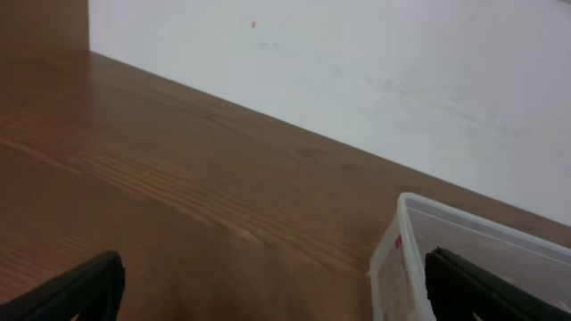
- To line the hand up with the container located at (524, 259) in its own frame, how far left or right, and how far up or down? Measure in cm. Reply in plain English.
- The sideways and vertical offset from the gripper's axis to the container located at (524, 259) is 27.1 cm right and 17.2 cm down.
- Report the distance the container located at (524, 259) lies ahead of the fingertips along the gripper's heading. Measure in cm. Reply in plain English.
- The forward offset of the container from the gripper's fingertips along the gripper's pointing direction is 17.5 cm.
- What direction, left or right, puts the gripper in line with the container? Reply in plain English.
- The container is positioned to the gripper's right.
